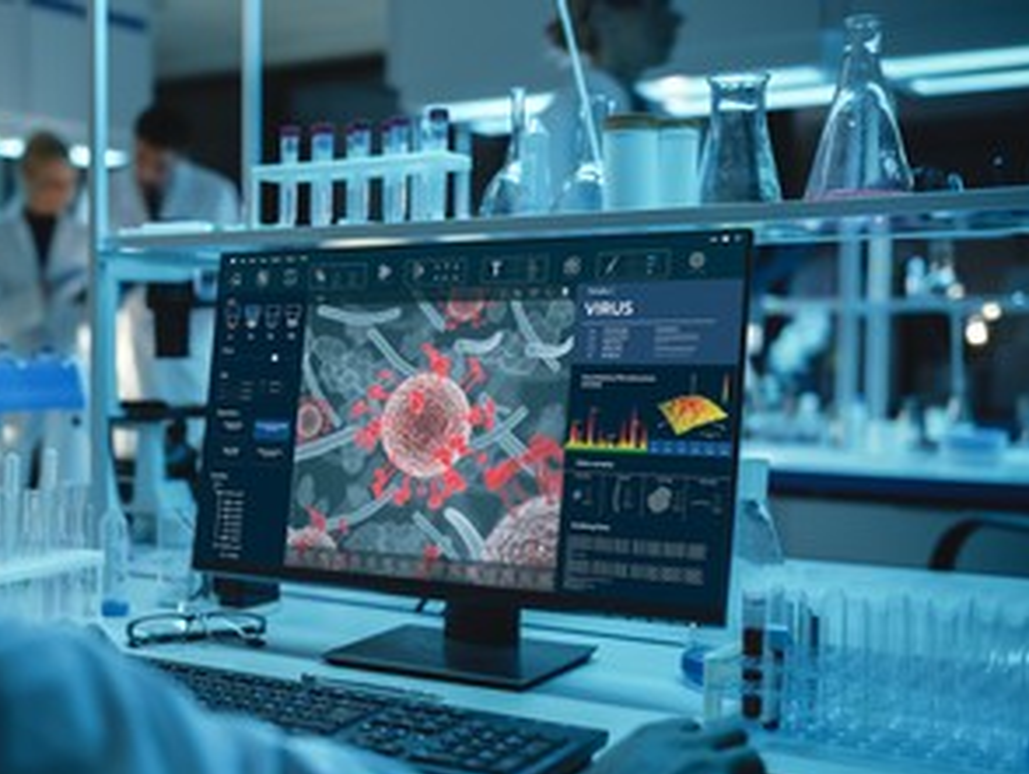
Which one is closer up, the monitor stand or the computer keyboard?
the computer keyboard
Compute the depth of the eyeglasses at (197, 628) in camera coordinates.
226 cm
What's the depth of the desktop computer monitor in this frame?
207 cm
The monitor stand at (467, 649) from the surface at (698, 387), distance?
35 cm
